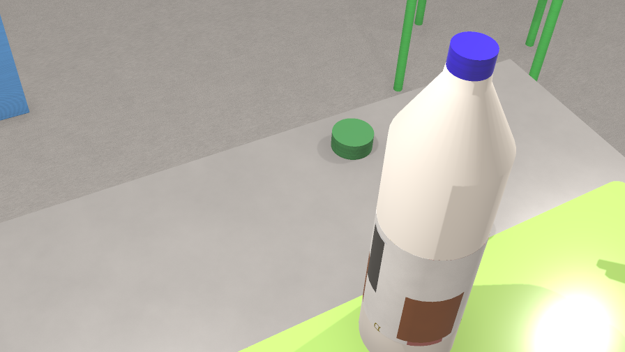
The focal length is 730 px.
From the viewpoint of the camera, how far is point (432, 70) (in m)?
2.345

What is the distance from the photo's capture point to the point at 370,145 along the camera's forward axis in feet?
2.697

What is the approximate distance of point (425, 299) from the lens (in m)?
0.564

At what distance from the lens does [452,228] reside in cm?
50.4

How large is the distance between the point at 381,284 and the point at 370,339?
81 mm

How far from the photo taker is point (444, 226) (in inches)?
19.79

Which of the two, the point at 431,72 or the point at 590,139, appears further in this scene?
the point at 431,72

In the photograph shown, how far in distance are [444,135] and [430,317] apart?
7.06 inches

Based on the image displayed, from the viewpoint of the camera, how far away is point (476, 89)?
45.4cm

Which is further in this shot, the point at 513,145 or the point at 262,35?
the point at 262,35

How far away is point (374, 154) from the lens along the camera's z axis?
0.830 metres

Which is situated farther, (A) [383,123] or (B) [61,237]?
(A) [383,123]

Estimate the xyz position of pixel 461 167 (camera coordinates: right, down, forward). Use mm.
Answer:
(96, -5, 470)

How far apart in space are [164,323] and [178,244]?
93 mm

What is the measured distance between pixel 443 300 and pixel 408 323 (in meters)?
0.040

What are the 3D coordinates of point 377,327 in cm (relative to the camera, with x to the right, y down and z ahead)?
(5.5, 12.8, 61.8)

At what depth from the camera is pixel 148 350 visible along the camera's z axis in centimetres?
64.2
